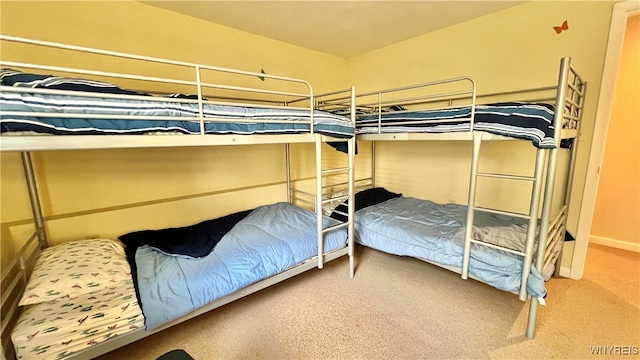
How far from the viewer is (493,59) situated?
8.95ft

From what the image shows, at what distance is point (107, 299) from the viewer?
1.47 meters

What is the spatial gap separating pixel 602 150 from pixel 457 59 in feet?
5.23

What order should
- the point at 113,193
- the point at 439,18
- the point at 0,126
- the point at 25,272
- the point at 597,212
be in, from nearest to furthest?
the point at 0,126, the point at 25,272, the point at 113,193, the point at 439,18, the point at 597,212

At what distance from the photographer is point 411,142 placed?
3545mm

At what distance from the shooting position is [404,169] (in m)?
3.64

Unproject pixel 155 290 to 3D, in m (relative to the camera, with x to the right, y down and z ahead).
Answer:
(-1.01, 0.68, 1.60)

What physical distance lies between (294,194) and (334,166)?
0.87m

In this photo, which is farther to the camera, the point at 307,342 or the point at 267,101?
the point at 267,101

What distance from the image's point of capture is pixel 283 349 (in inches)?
68.6

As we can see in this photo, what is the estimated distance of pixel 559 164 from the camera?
2.57 metres

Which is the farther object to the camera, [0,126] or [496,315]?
[496,315]

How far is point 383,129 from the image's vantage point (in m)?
2.52

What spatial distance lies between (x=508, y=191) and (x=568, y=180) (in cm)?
49

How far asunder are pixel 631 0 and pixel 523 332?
271 cm

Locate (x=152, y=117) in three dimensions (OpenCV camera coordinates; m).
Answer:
(-0.88, -0.33, 1.37)

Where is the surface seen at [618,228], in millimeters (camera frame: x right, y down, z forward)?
(3638, 591, 3172)

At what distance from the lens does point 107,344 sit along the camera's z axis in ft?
4.59

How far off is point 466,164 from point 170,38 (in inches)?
135

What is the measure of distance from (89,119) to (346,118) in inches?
67.4

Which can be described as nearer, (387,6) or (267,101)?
(387,6)

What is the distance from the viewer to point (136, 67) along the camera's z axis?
2.35 meters

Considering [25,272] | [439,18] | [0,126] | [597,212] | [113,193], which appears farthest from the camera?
[597,212]
